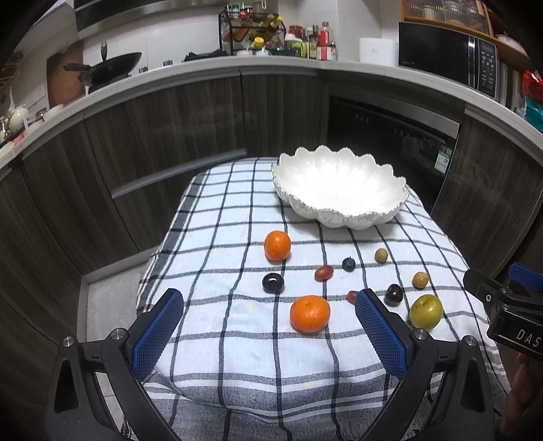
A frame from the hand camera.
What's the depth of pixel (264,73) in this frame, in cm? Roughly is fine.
Maybe 64 cm.
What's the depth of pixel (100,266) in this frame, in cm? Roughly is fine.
Maybe 77 cm.
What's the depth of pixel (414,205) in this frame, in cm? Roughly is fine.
Maybe 41 cm.
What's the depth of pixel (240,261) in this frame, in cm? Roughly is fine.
Maybe 31 cm.
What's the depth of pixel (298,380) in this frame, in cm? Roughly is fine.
Maybe 18 cm.
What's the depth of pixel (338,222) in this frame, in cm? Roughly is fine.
Maybe 32 cm.
